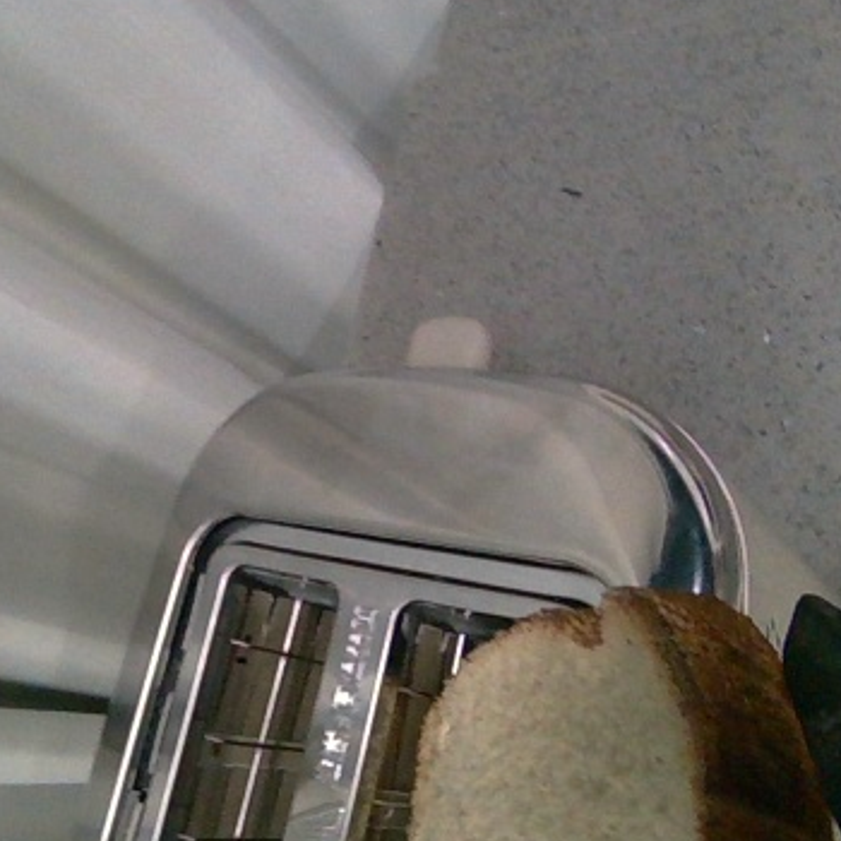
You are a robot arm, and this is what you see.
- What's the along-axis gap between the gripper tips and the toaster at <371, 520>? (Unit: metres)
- 0.110m.
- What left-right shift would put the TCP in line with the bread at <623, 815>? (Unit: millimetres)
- Right 27mm.
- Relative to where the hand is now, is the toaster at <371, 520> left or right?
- Right.
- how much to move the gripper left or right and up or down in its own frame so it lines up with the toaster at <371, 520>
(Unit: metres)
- Right 0.012m; down 0.070m.
